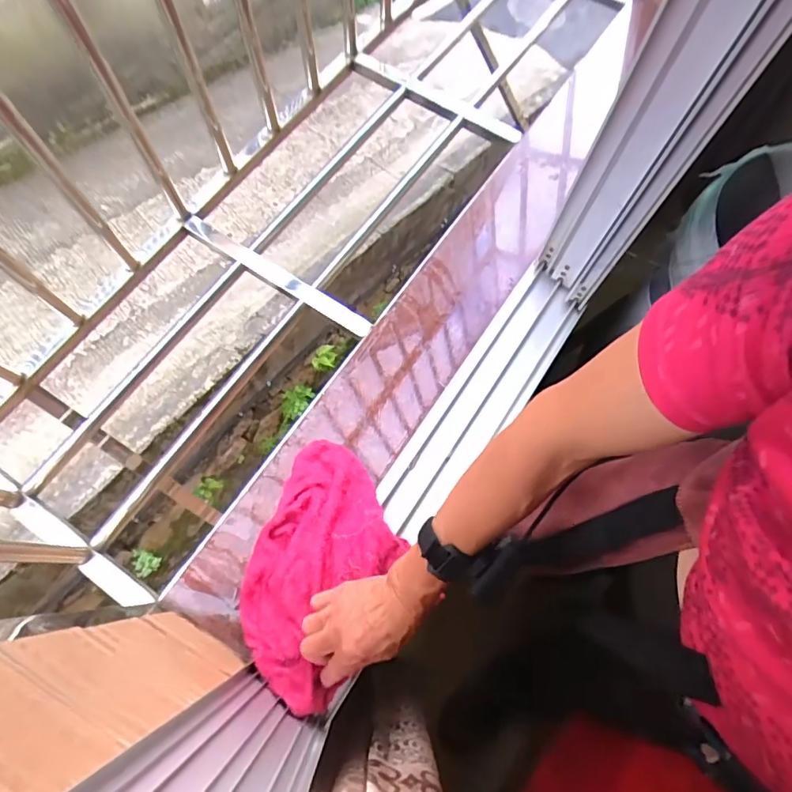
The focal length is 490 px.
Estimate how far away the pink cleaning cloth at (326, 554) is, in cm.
56.5
